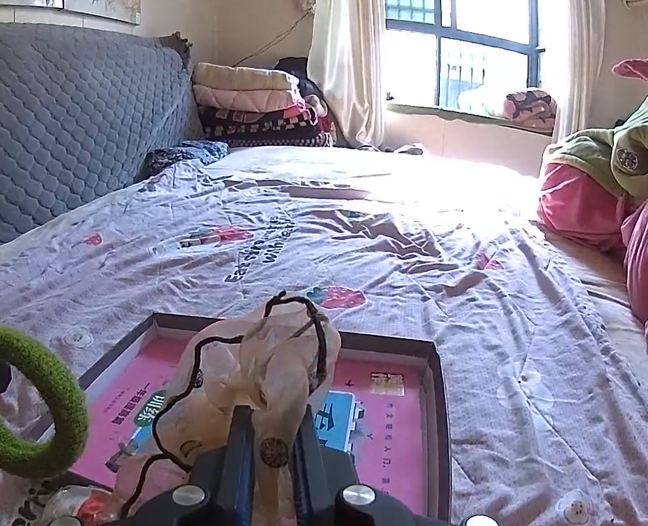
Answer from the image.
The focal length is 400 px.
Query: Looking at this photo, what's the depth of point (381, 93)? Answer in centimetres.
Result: 252.4 centimetres
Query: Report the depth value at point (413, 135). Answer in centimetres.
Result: 273.5 centimetres
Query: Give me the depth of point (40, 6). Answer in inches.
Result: 36.0 inches
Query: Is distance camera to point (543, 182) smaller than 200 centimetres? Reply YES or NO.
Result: YES
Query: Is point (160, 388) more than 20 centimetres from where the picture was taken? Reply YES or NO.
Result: YES
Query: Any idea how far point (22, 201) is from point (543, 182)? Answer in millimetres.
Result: 1259 millimetres
